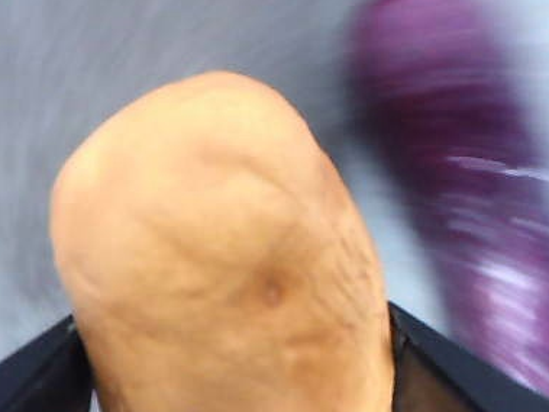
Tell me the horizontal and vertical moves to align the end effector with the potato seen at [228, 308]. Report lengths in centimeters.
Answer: left: 0.1 cm; up: 2.0 cm
